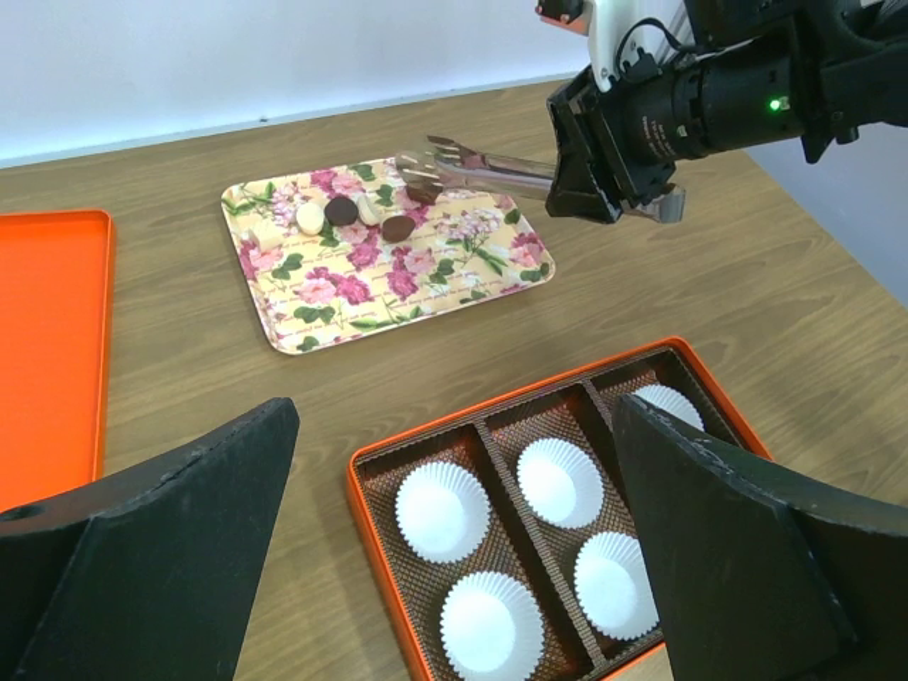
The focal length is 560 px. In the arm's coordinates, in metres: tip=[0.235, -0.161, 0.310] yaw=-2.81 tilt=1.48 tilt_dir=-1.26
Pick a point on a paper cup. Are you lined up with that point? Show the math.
Paper cup: at (493, 639)
Where the gripper would land, going straight down: (392, 589)
Offset right in the image: about 0.070 m
Offset up in the image: about -0.024 m
Image right, in the arm's axes = (cos(yaw), sin(yaw)) = (cos(-2.81), sin(-2.81)) = (-0.946, -0.326)
Image up, in the arm's axes = (-sin(yaw), cos(yaw)) = (0.326, -0.946)
Move = offset right * image right + offset up * image up = 0.070 * (-0.946, -0.326) + (-0.024) * (0.326, -0.946) = (-0.074, 0.000) m
New position = tip + move = (0.235, -0.161) + (-0.074, 0.000) = (0.161, -0.161) m
Distance to move = sqrt((-0.074)^2 + 0.000^2) = 0.074 m
Lined up (within 0.02 m)? 0.074 >= 0.02, so no
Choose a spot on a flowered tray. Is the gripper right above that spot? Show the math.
Flowered tray: at (335, 287)
Where the gripper would land, going straight down: (392, 589)
Offset right in the image: about -0.068 m
Offset up in the image: about 0.271 m
Image right, in the arm's axes = (cos(yaw), sin(yaw)) = (cos(-2.81), sin(-2.81)) = (-0.946, -0.326)
Image up, in the arm's axes = (-sin(yaw), cos(yaw)) = (0.326, -0.946)
Move = offset right * image right + offset up * image up = -0.068 * (-0.946, -0.326) + 0.271 * (0.326, -0.946) = (0.153, -0.234) m
New position = tip + move = (0.235, -0.161) + (0.153, -0.234) = (0.388, -0.395) m
Distance to move = sqrt(0.153^2 + (-0.234)^2) = 0.280 m
Lined up (within 0.02 m)? 0.280 >= 0.02, so no
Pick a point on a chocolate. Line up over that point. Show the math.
Chocolate: at (342, 212)
Where the gripper would land, going straight down: (392, 589)
Offset right in the image: about -0.071 m
Offset up in the image: about 0.354 m
Image right, in the arm's axes = (cos(yaw), sin(yaw)) = (cos(-2.81), sin(-2.81)) = (-0.946, -0.326)
Image up, in the arm's axes = (-sin(yaw), cos(yaw)) = (0.326, -0.946)
Move = offset right * image right + offset up * image up = -0.071 * (-0.946, -0.326) + 0.354 * (0.326, -0.946) = (0.183, -0.312) m
New position = tip + move = (0.235, -0.161) + (0.183, -0.312) = (0.418, -0.473) m
Distance to move = sqrt(0.183^2 + (-0.312)^2) = 0.362 m
Already lined up (within 0.02 m)? 0.362 >= 0.02, so no
